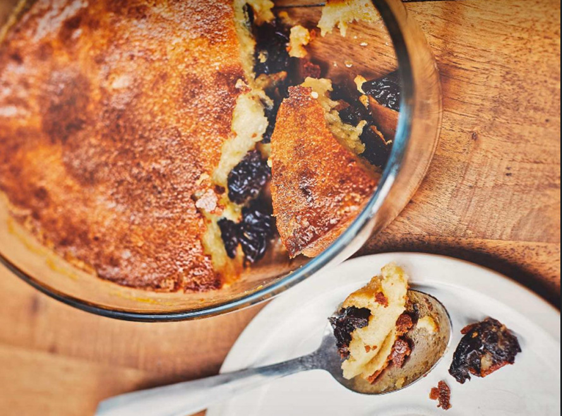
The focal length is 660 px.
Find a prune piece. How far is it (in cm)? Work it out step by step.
Location: (484, 350)
Edges: (449, 373), (510, 332)
Size in pixels = √((510 - 449)² + (373 - 332)²) = 73 px
True size ≈ 3.5 cm
Depth = focal length · true size / size in pixels = 660 · 3.5 / 73 = 31.6 cm
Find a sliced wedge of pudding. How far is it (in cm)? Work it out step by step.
Location: (316, 170)
Edges: (315, 79), (316, 254)
Size in pixels = √((316 - 315)² + (254 - 79)²) = 175 px
True size ≈ 8.1 cm
Depth = focal length · true size / size in pixels = 660 · 8.1 / 175 = 30.5 cm
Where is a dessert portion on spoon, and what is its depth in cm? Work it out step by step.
Location: (382, 327)
Edges: (352, 378), (406, 276)
Size in pixels = √((406 - 352)² + (378 - 276)²) = 115 px
True size ≈ 5.7 cm
Depth = focal length · true size / size in pixels = 660 · 5.7 / 115 = 32.7 cm
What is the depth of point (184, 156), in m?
0.321
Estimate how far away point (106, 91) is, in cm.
33.0
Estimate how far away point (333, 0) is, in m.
0.312
